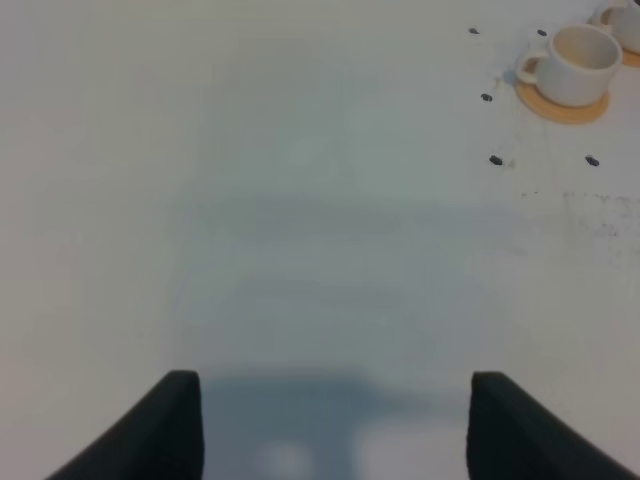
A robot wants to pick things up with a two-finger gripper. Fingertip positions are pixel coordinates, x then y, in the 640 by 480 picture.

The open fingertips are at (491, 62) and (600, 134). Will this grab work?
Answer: No

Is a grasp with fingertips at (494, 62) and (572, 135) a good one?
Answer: No

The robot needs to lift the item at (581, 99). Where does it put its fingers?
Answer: [[531, 42], [615, 107]]

